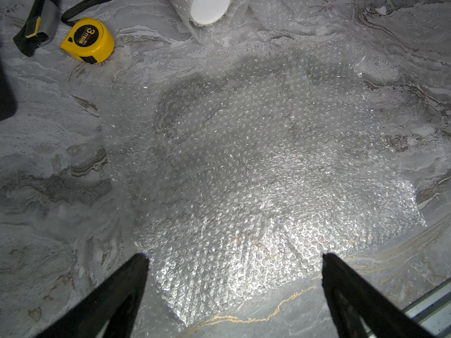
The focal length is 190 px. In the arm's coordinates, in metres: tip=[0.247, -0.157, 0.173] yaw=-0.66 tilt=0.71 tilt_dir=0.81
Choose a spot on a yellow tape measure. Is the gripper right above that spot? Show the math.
Yellow tape measure: pixel (88, 39)
Spot straight below the gripper: (227, 232)
Error right in the picture ≈ -0.201 m
Error up in the picture ≈ 0.247 m
Picture right, in the arm's axes = (cos(yaw), sin(yaw)) = (cos(-0.66), sin(-0.66)) = (0.790, -0.613)
Picture up, in the arm's axes = (-sin(yaw), cos(yaw)) = (0.613, 0.790)
Move = error right × picture right + error up × picture up = -0.201 × (0.790, -0.613) + 0.247 × (0.613, 0.790) = (-0.007, 0.318) m
Goal = tip + move = (0.247, -0.157) + (-0.007, 0.318) = (0.240, 0.161) m
Distance to move = √((-0.007)² + 0.318²) = 0.318 m
Lined up (within 0.02 m)? 0.318 ≥ 0.02, so no
